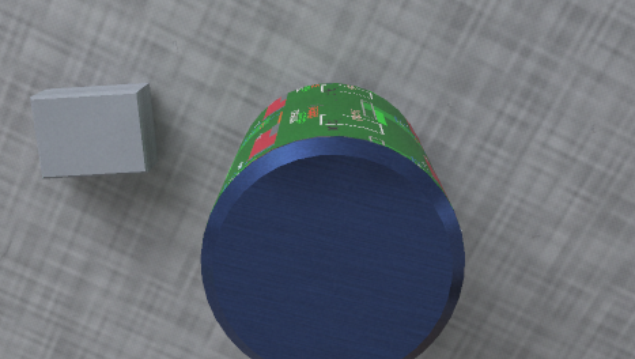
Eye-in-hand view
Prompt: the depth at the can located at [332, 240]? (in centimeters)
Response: About 24.0 cm

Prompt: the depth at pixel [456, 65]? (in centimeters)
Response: About 33.8 cm

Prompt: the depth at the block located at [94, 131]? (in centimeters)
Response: About 32.3 cm

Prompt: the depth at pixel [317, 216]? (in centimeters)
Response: About 23.8 cm

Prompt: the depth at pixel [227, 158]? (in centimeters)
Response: About 34.8 cm

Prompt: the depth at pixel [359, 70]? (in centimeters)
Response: About 33.9 cm

